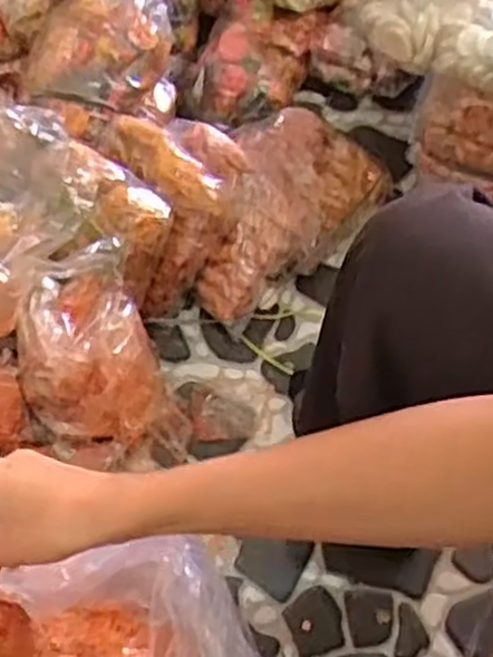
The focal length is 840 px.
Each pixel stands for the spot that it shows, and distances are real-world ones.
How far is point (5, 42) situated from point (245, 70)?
0.836 feet

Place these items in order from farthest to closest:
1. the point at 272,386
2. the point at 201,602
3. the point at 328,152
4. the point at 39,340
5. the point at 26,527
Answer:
the point at 328,152
the point at 272,386
the point at 39,340
the point at 201,602
the point at 26,527

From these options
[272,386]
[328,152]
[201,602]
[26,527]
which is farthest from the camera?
[328,152]

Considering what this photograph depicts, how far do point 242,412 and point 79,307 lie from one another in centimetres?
18.3

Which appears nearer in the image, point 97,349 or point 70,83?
point 97,349

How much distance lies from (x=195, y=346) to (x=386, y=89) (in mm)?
368

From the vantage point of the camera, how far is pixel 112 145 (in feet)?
2.764

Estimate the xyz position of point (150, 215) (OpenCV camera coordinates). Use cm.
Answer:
(-9.1, -10.5, 80.6)

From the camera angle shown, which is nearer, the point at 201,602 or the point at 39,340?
the point at 201,602

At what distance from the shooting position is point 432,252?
401 millimetres

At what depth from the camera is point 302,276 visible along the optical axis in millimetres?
880

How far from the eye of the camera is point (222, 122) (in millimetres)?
962

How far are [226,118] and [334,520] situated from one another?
2.158 ft

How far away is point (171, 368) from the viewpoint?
840 mm

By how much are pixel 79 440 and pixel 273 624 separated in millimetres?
244

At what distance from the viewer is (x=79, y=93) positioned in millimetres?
842

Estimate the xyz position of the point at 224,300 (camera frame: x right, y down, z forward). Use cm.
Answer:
(-2.2, -2.7, 84.1)

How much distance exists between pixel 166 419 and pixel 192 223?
190 mm

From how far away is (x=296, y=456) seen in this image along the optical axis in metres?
0.385

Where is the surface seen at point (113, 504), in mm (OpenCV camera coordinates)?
(-65, 86, 407)

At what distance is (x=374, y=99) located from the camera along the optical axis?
98.2cm

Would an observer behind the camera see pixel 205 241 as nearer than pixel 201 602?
No

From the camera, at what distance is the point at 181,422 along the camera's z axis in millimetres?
797
